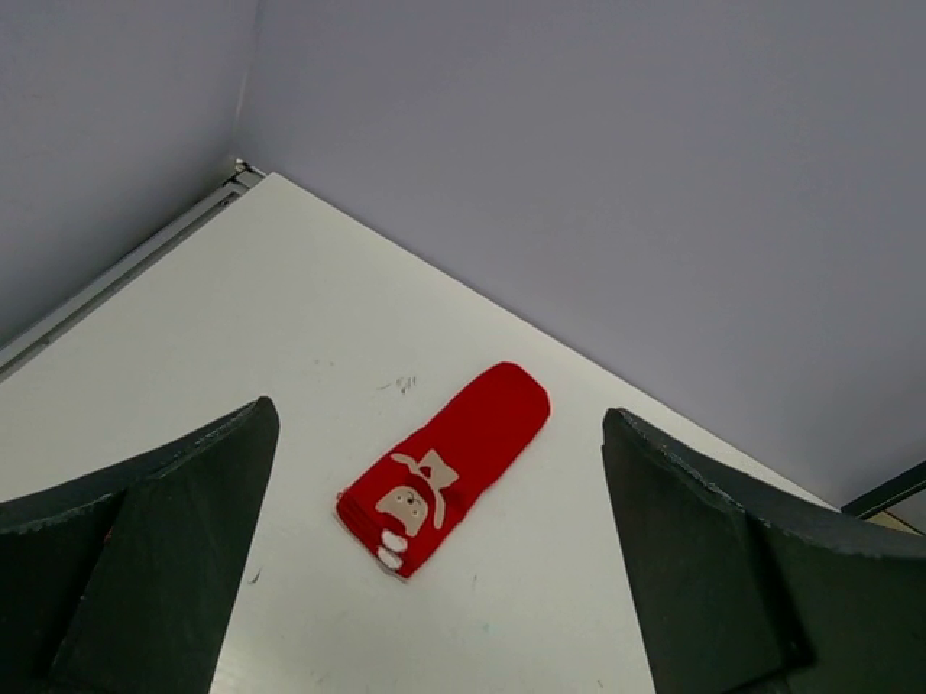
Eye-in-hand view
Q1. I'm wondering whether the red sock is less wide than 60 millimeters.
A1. No.

